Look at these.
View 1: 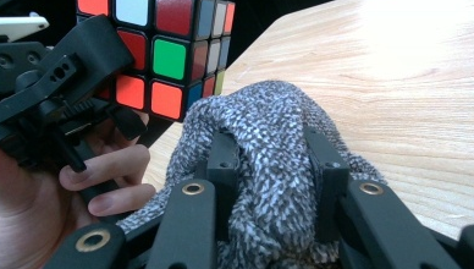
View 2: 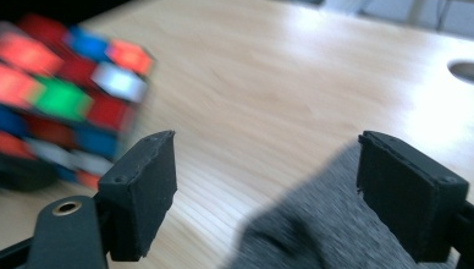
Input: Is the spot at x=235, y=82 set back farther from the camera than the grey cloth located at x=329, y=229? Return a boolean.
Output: True
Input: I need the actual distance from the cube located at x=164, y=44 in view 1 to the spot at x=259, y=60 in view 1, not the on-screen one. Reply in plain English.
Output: roughly 15.9in
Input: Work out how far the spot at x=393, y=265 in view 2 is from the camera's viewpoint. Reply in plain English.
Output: Roughly 6.6in.
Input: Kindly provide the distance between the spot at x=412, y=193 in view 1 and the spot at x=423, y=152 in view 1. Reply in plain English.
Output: Best guess: 1.4in.
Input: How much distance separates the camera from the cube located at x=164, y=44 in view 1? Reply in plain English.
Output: Estimated at 4.2in.
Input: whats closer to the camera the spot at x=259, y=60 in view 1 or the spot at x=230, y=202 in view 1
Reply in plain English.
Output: The spot at x=230, y=202 in view 1 is nearer the lens.
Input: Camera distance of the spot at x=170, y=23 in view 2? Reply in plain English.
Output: The camera is 17.8in from the spot at x=170, y=23 in view 2.
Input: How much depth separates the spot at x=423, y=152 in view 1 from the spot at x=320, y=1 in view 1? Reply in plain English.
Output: The spot at x=320, y=1 in view 1 is 44.2in farther back.
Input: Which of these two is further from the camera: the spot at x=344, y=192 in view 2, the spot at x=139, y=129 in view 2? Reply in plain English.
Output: The spot at x=139, y=129 in view 2 is further away.
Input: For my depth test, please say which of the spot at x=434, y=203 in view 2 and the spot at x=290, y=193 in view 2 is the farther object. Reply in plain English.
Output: The spot at x=290, y=193 in view 2.
